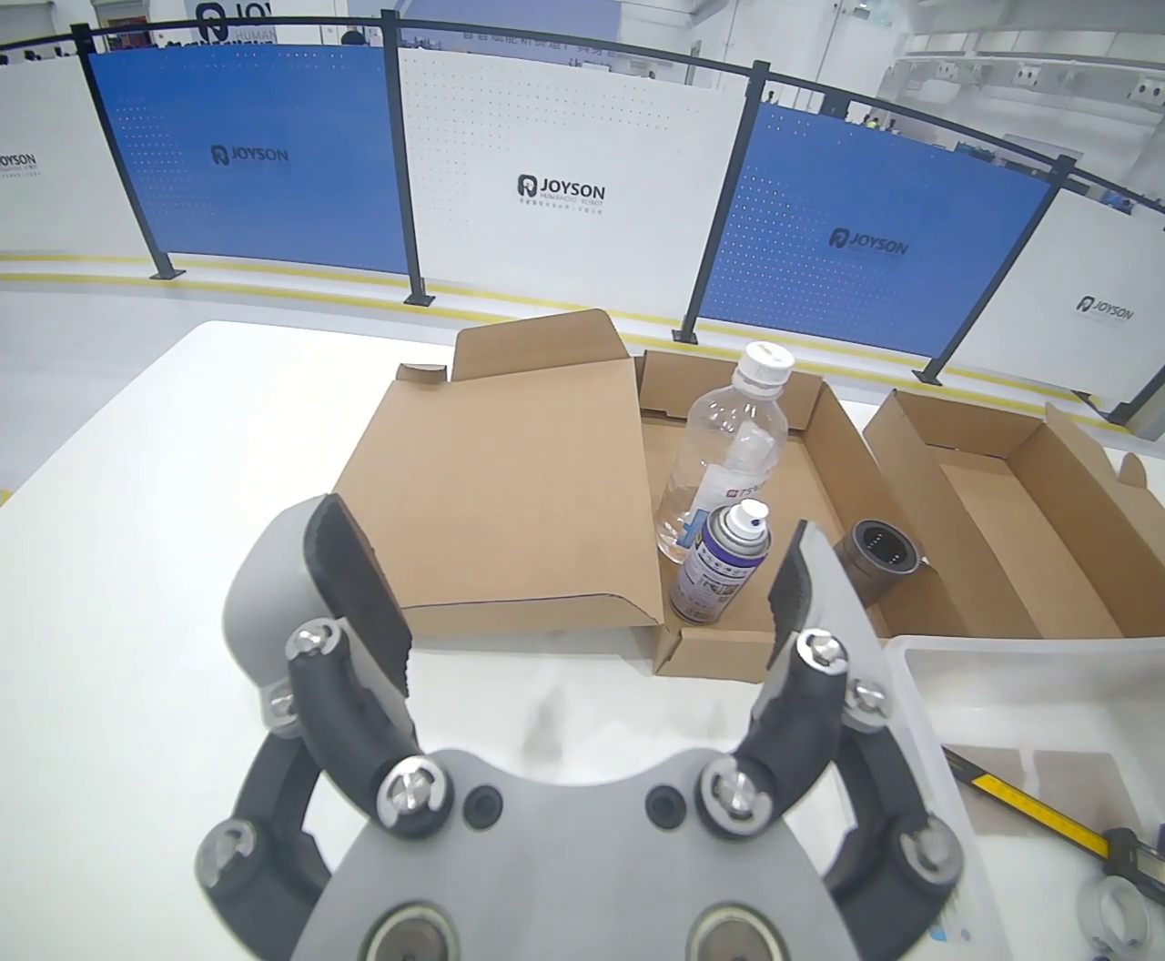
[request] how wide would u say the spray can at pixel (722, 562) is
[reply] approx. 4.1 cm
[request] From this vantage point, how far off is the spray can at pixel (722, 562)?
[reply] approx. 27.4 cm
